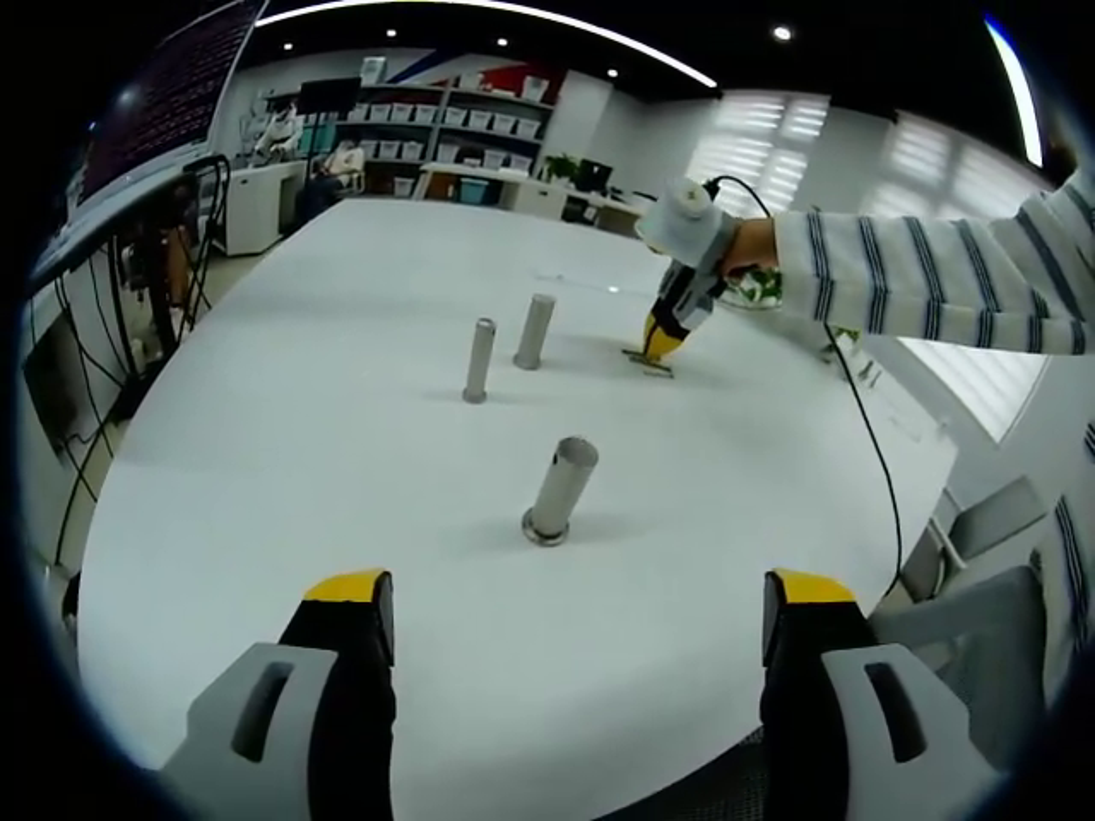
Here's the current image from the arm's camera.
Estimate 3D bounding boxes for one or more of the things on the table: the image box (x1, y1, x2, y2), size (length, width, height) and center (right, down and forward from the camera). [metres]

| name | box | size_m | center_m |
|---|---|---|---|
| silver metal cylinder | [522, 436, 599, 546] | [0.021, 0.019, 0.065] | [0.005, 0.045, 0.179] |

